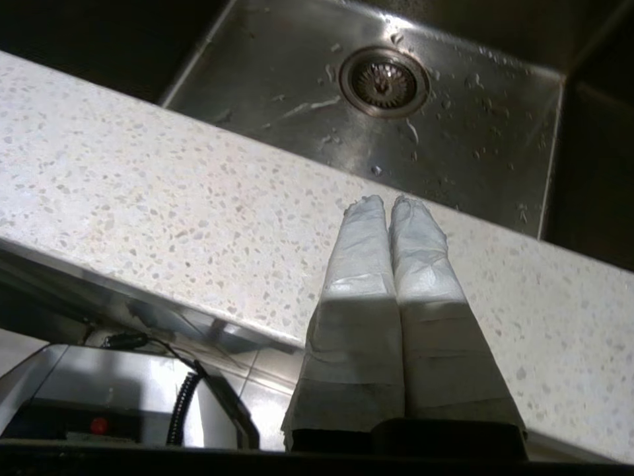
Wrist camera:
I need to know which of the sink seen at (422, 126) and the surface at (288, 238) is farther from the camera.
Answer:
The sink seen at (422, 126)
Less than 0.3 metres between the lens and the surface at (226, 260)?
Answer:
Yes
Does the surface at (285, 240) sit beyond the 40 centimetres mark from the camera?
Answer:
No
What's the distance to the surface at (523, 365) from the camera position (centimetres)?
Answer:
19.9 centimetres
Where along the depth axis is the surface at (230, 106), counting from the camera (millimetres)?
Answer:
527 millimetres
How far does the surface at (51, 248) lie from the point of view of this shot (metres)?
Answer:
0.214 metres
